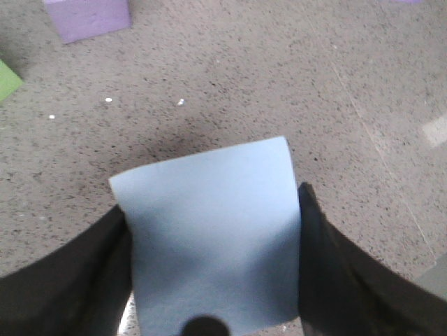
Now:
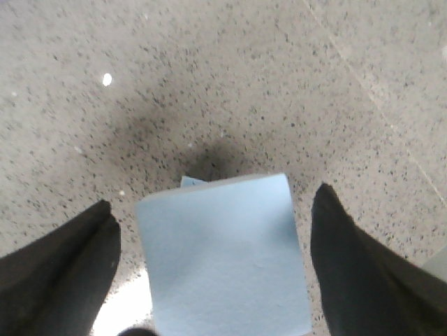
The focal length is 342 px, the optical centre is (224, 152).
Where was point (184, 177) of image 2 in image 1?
hidden
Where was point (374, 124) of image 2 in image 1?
[377, 169]
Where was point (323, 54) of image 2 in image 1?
[344, 110]
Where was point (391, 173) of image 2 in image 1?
[386, 209]
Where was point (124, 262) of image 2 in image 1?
hidden
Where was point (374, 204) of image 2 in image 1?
[371, 231]
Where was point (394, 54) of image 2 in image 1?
[397, 119]
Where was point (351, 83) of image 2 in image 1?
[363, 135]
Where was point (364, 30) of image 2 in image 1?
[377, 98]
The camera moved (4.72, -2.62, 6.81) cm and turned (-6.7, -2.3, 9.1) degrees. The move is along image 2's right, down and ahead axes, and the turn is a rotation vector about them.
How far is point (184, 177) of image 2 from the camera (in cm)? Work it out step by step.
Same point in image 1: hidden, so can't triangulate
Estimated depth ≈ 23.9 cm
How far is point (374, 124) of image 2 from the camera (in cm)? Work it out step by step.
Same point in image 1: (377, 169)
Lens distortion: small
Without the rotation = (377, 169) rotated by (6.7, 2.3, -9.1) degrees = (392, 103)
Shift in y = 103 − 124 = -21 px
Pixels from centre = 103 − 152 = -49 px
Depth = (focal length × move down − pixels from centre × move ahead) ÷ shift = (342 × (-2.62) − (-49) × 6.81) ÷ (-21) = (-896.04 − (-333.69)) ÷ (-21) = -562.35 ÷ (-21) = 26.8 cm
